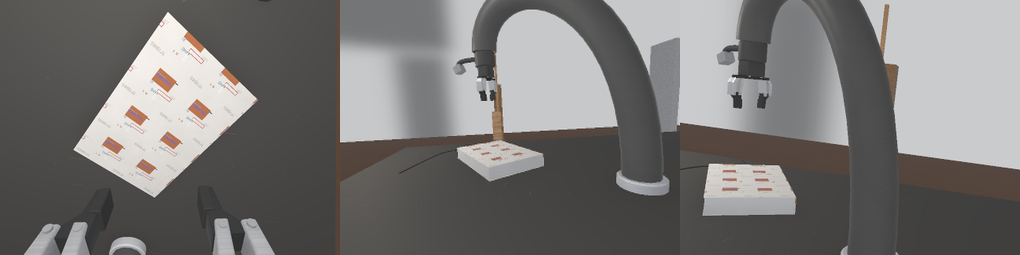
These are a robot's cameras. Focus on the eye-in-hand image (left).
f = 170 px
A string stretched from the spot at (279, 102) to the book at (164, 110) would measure 19.1cm.
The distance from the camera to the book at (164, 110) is 25.0cm.
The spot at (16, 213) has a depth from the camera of 38.7cm.
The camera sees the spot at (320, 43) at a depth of 24.4cm.
